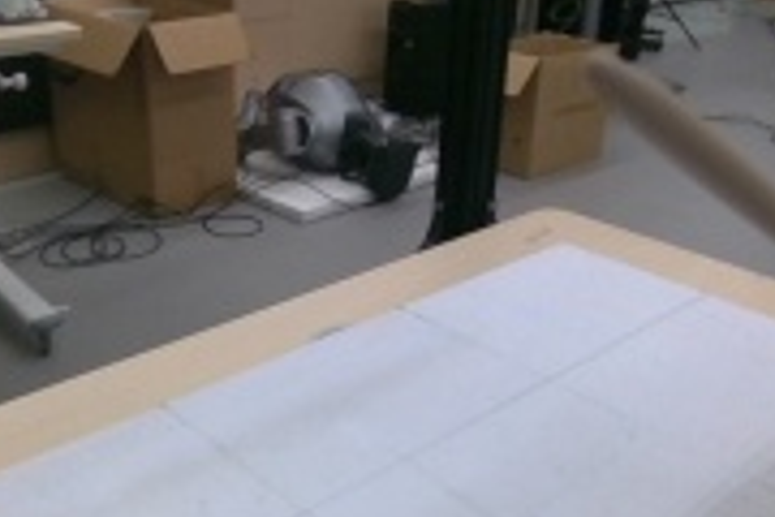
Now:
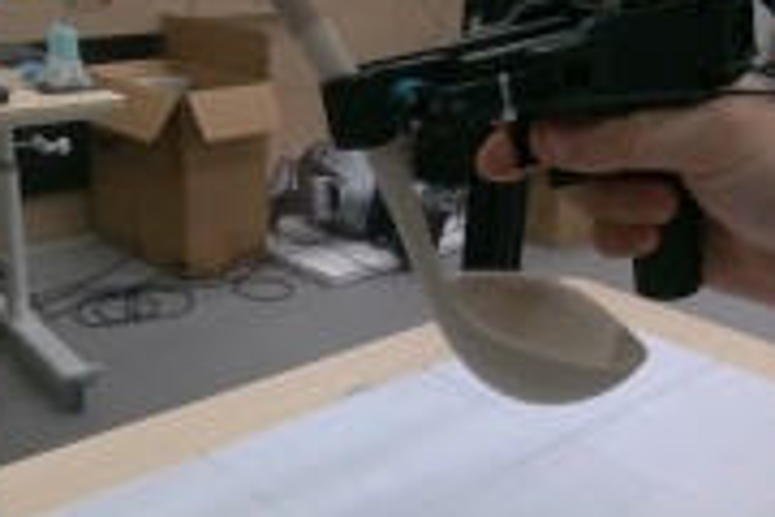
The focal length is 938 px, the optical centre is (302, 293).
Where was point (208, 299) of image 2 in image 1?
[177, 237]
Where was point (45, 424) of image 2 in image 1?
[10, 370]
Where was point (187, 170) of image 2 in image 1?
[151, 104]
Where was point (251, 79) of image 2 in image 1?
[215, 9]
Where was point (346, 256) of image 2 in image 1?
[317, 191]
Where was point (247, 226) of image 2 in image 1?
[215, 161]
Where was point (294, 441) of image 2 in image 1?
[261, 389]
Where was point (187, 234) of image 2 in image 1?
[153, 171]
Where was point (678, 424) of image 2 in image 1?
[665, 361]
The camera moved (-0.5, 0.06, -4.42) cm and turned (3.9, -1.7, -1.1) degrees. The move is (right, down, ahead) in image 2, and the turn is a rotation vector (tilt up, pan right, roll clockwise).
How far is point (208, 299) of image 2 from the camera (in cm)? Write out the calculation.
In image 1: (177, 237)
Lens distortion: small
Corrected for the turn = (177, 237) rotated by (-3.9, 1.7, 1.1) degrees = (206, 299)
Shift in x = 206 − 208 = -2 px, too small to triangulate
Estimated depth ≈ 273.0 cm
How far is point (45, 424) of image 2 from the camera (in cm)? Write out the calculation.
In image 1: (10, 370)
Lens distortion: small
Corrected for the turn = (10, 370) rotated by (-3.9, 1.7, 1.1) degrees = (36, 428)
Shift in x = 36 − 45 = -9 px, too small to triangulate
Estimated depth ≈ 204.5 cm
